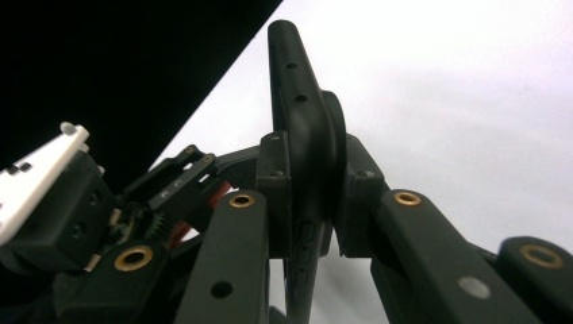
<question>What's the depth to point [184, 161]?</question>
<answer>191 millimeters</answer>
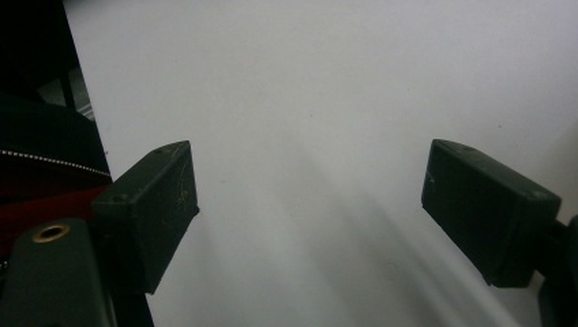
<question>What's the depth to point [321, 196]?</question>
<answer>146 millimeters</answer>
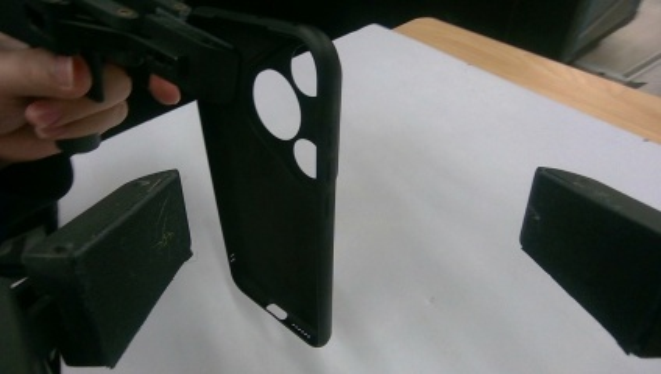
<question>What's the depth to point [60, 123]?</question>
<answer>181 millimeters</answer>
